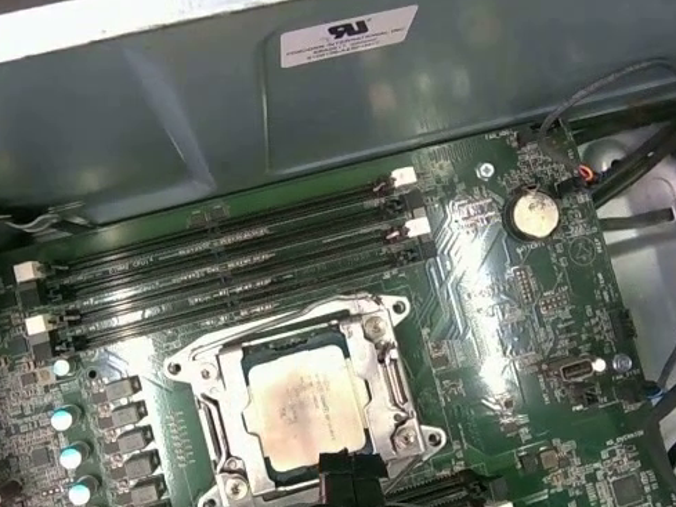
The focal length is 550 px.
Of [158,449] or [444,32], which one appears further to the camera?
[158,449]

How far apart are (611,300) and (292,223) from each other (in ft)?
0.469

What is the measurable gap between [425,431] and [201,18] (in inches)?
7.43

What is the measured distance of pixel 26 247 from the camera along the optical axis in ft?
0.709

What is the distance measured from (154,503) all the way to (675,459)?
0.221 m

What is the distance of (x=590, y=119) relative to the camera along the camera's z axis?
0.862 ft

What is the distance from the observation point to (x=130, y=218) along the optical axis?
0.729 feet

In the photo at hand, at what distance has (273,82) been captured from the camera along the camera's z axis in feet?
0.446

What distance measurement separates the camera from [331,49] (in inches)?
4.99

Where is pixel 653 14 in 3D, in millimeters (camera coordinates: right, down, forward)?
(91, -69, 162)

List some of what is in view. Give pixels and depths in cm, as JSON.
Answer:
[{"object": "coin battery", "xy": [530, 213], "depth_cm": 23.5}, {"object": "cpu", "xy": [295, 408], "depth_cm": 21.3}]

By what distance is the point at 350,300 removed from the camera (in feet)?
0.741

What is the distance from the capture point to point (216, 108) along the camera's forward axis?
0.470 feet

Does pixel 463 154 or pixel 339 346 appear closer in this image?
pixel 339 346

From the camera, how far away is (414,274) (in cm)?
23.3

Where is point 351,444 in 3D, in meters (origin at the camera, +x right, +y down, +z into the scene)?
(0.005, 0.076, 0.215)

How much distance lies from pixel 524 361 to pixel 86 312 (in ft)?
0.598

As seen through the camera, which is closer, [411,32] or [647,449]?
[411,32]
